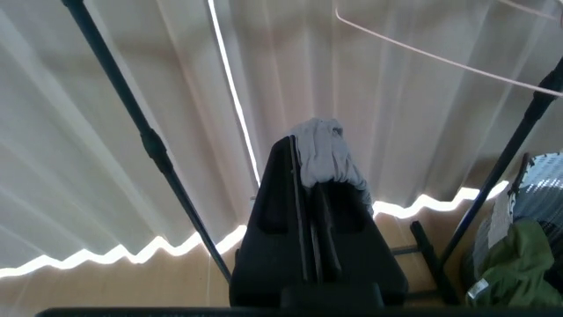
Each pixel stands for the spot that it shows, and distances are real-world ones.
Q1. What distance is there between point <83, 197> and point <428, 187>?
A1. 1.267 m

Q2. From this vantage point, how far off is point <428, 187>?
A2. 1.112 m

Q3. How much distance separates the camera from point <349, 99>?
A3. 0.792 m

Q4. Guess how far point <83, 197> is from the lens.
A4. 0.968 m

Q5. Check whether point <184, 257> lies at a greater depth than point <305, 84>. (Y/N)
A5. Y

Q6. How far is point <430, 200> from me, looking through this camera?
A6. 1.166 m

